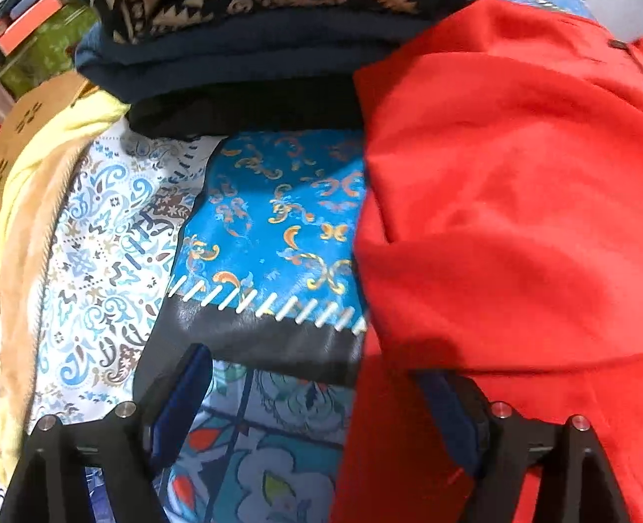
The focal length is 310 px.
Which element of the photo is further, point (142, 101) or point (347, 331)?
point (142, 101)

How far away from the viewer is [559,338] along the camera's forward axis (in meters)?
0.086

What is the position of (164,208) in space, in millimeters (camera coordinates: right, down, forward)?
(-99, -34, 174)

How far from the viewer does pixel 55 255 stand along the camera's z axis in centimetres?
13.5

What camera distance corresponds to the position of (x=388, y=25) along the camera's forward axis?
120 millimetres

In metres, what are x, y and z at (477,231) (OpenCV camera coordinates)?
(0.061, -0.012, 0.109)

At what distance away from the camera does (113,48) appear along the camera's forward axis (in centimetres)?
10.5

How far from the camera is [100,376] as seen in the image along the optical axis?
0.441 ft

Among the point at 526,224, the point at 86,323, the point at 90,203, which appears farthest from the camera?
the point at 90,203

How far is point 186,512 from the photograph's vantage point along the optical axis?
0.105 meters

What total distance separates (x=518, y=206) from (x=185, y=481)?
0.208 m

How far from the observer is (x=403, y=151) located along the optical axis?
14.7 centimetres

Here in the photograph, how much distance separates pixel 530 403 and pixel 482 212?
3.23 inches

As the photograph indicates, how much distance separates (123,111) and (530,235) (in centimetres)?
28.4

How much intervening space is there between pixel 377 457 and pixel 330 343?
0.057m

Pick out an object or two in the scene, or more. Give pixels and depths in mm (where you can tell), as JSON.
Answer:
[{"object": "patchwork quilt", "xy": [273, 224], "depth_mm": 164}, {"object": "red fleece", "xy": [536, 205], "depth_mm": 112}, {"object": "orange box", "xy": [30, 20]}]

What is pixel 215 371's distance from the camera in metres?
0.139

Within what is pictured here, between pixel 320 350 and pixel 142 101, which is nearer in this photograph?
pixel 320 350
